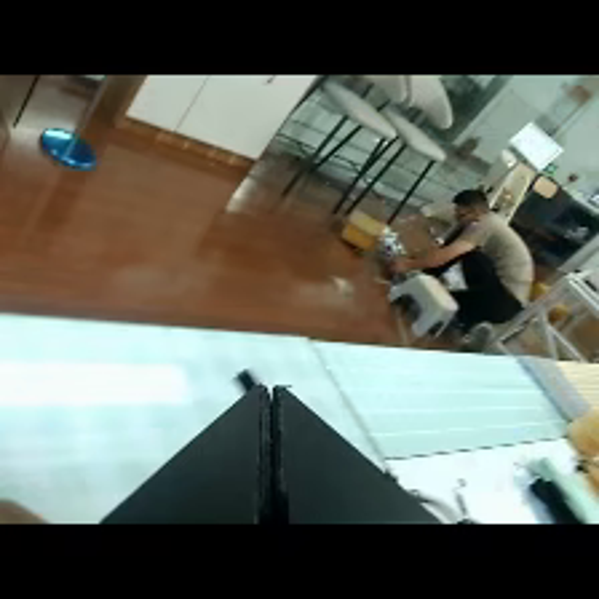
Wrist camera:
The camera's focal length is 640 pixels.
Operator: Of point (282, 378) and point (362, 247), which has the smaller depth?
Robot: point (282, 378)
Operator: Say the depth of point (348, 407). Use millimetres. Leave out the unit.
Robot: 1115
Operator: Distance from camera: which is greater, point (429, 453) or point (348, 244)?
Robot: point (348, 244)
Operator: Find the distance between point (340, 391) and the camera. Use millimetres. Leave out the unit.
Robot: 1136
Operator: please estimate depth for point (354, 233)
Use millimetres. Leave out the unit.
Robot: 3965
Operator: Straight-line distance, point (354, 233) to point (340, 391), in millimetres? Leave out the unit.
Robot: 2917
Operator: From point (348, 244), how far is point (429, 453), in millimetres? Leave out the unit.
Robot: 2856
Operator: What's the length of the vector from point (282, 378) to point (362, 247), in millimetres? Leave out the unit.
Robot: 3041
